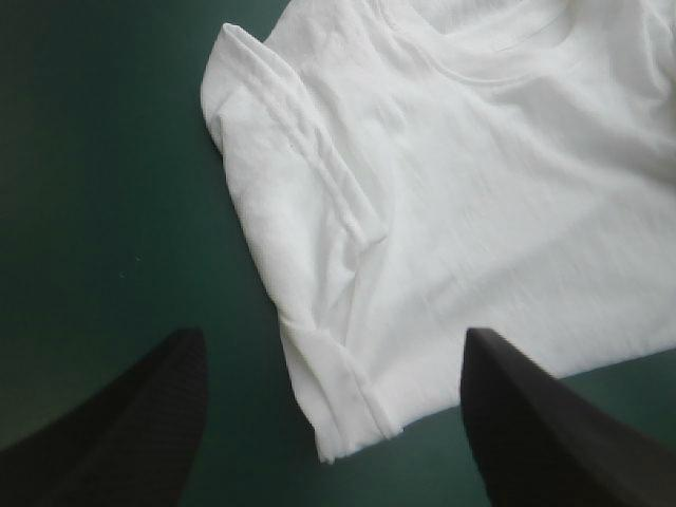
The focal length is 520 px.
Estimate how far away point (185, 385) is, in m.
0.103
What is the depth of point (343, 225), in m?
0.333
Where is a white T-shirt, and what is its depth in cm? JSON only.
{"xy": [447, 166], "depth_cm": 35.2}
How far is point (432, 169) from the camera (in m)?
0.351
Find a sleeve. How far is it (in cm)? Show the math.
Position in the image: (311, 224)
Opposite edges: (249, 35), (381, 438)
Span in the image = sqrt((381 - 249)^2 + (438 - 35)^2) = 424 px
Real span ≈ 27.8 cm
Depth = focal length * real span / span in the image = 520 * 27.8 / 424 = 34.1 cm
